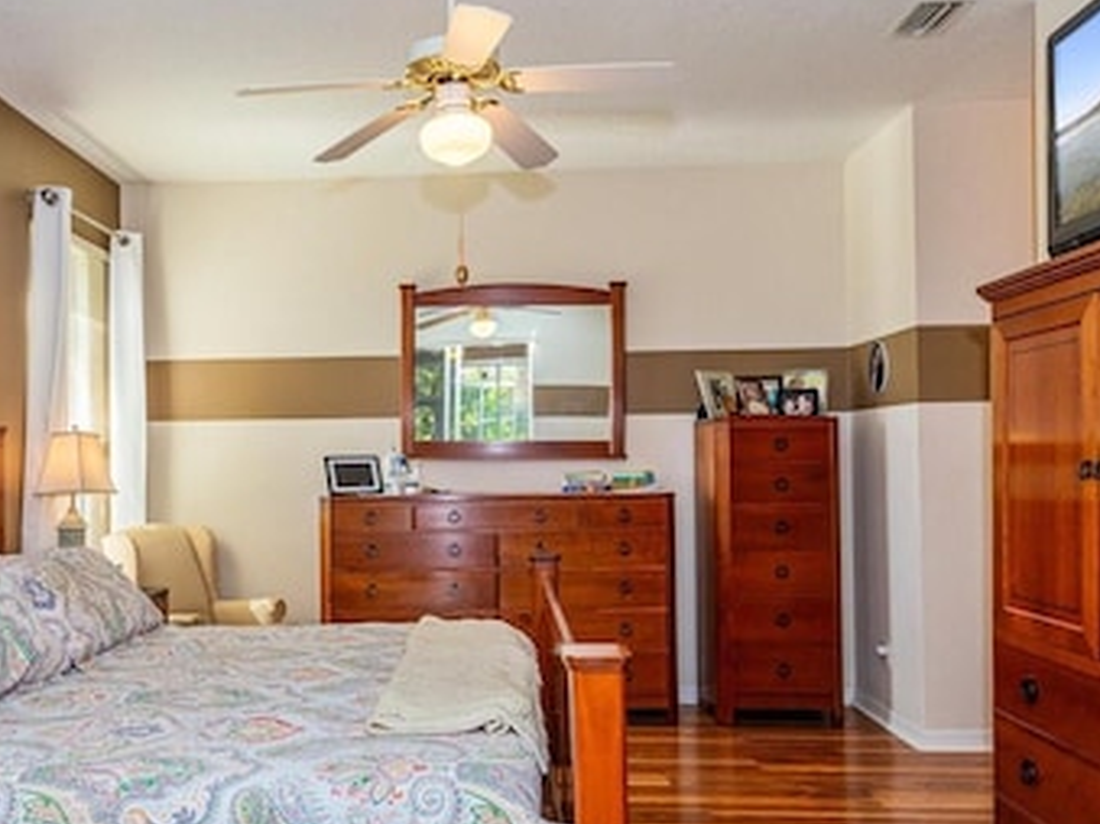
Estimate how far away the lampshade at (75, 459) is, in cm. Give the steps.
Edges: (36, 489), (115, 489)
True span ~ 31.0 cm
Apparent span = 115 - 36 = 79 px
Focal length ~ 1120 px
Depth = focal length * true span / apparent span = 1120 * 31.0 / 79 = 439.5 cm
